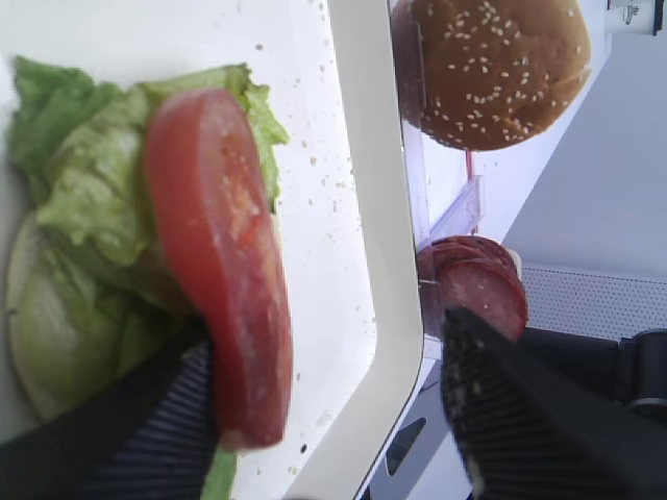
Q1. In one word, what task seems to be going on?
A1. Cooking

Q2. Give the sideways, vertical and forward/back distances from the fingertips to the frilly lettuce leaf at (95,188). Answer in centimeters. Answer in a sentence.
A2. The move is 4.8 cm left, 4.1 cm up and 0.6 cm back.

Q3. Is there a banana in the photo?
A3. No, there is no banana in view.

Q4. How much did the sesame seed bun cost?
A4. Can't tell from the photo.

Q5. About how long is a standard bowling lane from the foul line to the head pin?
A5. It is about 18 metres, or 60 feet, long.

